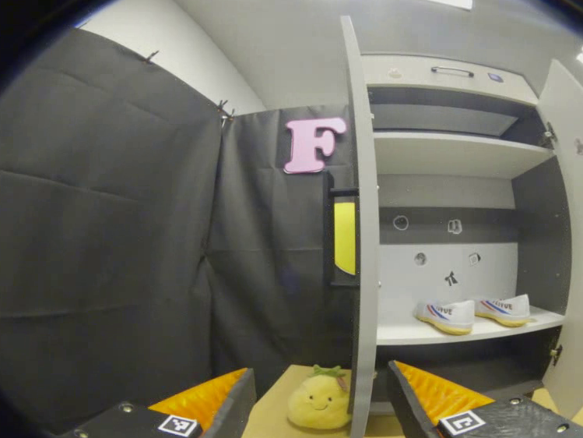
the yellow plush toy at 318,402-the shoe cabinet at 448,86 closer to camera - the shoe cabinet
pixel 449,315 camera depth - 36.2 cm
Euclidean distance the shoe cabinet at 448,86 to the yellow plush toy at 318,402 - 94.6 cm
